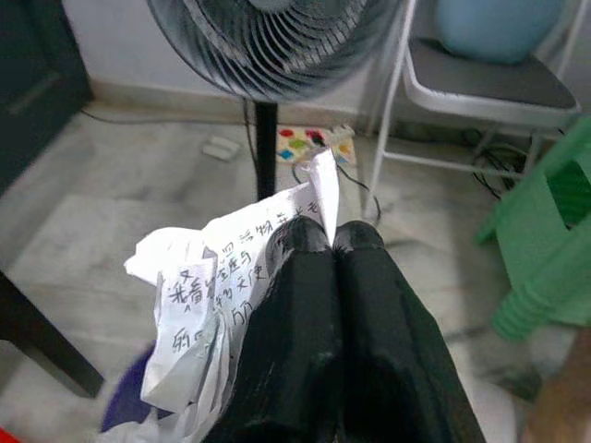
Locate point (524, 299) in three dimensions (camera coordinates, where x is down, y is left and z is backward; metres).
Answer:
(0.170, -0.488, -0.802)

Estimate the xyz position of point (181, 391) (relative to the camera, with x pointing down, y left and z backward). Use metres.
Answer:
(0.045, 0.030, -0.099)

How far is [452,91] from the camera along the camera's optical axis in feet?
2.686

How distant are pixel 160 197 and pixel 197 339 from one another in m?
1.012

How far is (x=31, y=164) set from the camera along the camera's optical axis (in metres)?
1.093

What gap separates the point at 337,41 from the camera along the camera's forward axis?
1.357 ft

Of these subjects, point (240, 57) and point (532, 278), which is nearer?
point (240, 57)

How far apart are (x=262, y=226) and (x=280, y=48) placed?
0.350 m

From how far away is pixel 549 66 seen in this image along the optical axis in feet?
3.158

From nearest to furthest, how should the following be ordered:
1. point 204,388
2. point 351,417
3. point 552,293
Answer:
1. point 351,417
2. point 204,388
3. point 552,293

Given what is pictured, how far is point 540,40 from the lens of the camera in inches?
35.97

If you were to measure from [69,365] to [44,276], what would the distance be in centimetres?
33.8

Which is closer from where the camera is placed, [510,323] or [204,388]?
[204,388]

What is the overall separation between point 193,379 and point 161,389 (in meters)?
0.010

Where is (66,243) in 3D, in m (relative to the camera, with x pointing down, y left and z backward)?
(0.059, 0.563, -0.931)

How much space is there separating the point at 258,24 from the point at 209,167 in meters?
0.783

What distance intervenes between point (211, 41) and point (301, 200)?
360mm

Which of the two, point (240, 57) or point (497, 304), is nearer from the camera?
point (240, 57)

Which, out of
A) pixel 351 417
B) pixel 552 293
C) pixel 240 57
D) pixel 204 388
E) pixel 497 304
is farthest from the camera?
pixel 497 304

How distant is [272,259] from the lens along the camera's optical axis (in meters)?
0.096

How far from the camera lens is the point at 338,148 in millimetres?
1246

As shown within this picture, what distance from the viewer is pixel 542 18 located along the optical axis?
88.1 cm

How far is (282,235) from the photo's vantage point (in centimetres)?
9.6
